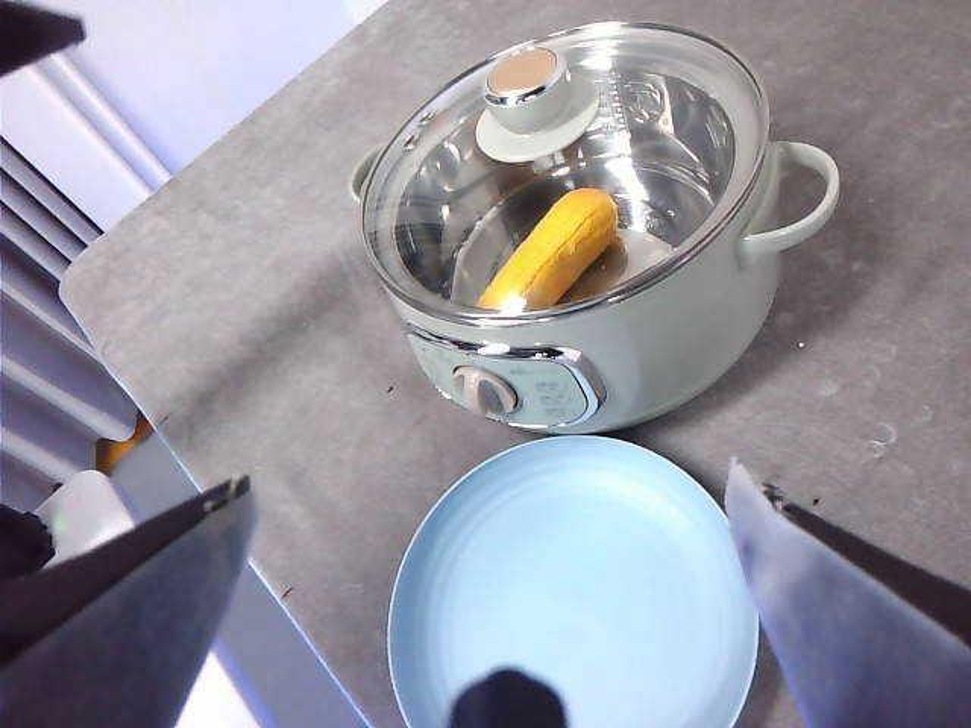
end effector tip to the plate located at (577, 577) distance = 28 centimeters.
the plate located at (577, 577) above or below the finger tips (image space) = Below.
